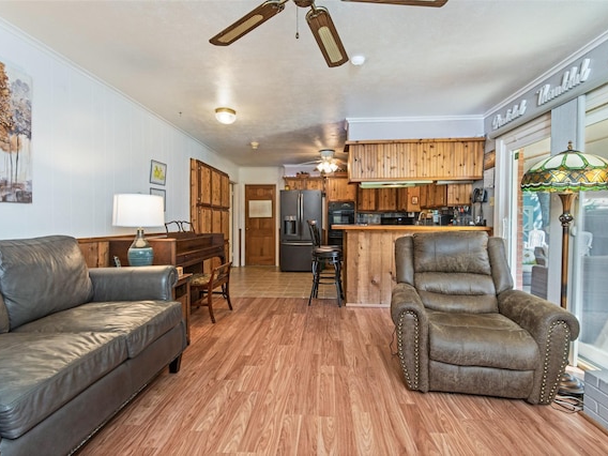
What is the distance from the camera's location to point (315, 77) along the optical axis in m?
2.73

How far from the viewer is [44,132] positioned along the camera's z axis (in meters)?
2.32

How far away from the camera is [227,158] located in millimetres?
6417

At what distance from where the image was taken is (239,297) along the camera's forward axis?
4.26 m

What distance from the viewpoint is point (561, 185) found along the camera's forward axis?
71.4 inches

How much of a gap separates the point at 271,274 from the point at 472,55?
4.86 metres

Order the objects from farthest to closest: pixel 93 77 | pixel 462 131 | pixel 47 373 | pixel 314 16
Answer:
pixel 462 131, pixel 93 77, pixel 314 16, pixel 47 373

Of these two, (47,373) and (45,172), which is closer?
(47,373)

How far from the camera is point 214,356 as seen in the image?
7.85 ft

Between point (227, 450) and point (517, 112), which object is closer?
point (227, 450)

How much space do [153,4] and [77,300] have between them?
1.95m

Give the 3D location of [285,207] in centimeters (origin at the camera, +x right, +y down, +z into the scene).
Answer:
(-40, -46, 655)

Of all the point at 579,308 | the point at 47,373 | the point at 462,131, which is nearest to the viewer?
the point at 47,373

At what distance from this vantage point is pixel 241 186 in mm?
7274

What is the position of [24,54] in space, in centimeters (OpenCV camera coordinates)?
(-201, -125, 218)

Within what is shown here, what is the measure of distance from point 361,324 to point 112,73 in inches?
133

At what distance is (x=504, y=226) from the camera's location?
11.0 feet

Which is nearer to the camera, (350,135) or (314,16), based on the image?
(314,16)

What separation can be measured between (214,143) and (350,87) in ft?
9.95

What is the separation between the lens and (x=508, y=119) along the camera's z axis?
3.19m

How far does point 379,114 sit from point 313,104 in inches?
37.1

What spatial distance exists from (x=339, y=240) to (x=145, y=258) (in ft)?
14.6

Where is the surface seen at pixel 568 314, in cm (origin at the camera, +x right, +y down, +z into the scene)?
(153, 50, 167)
